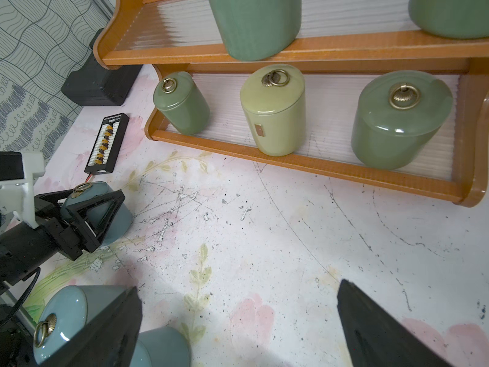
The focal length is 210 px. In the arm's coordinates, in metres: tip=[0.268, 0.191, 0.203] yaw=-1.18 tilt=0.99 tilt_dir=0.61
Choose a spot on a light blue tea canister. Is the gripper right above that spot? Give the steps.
Light blue tea canister: pixel (162, 349)
Going straight down, the gripper lands at: (287, 296)
Error right in the picture ≈ -0.138 m
Error up in the picture ≈ -0.049 m
Picture right, in the arm's axes = (cos(yaw), sin(yaw)) = (cos(-1.18), sin(-1.18)) = (0.381, -0.925)
Picture up, in the arm's axes = (-sin(yaw), cos(yaw)) = (0.925, 0.381)
Move = error right × picture right + error up × picture up = -0.138 × (0.381, -0.925) + (-0.049) × (0.925, 0.381) = (-0.098, 0.109) m
Goal = tip + move = (0.268, 0.191) + (-0.098, 0.109) = (0.170, 0.300) m
Distance to move = √((-0.098)² + 0.109²) = 0.147 m
Lined up (within 0.02 m)? 0.147 ≥ 0.02, so no
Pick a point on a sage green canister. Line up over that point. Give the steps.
Sage green canister: pixel (178, 98)
Going straight down, the gripper lands at: (287, 296)
Error right in the picture ≈ -0.128 m
Error up in the picture ≈ 0.252 m
Picture right, in the arm's axes = (cos(yaw), sin(yaw)) = (cos(-1.18), sin(-1.18)) = (0.381, -0.925)
Picture up, in the arm's axes = (-sin(yaw), cos(yaw)) = (0.925, 0.381)
Move = error right × picture right + error up × picture up = -0.128 × (0.381, -0.925) + 0.252 × (0.925, 0.381) = (0.184, 0.214) m
Goal = tip + move = (0.268, 0.191) + (0.184, 0.214) = (0.452, 0.405) m
Distance to move = √(0.184² + 0.214²) = 0.282 m
Lined up already (within 0.02 m)? 0.282 ≥ 0.02, so no
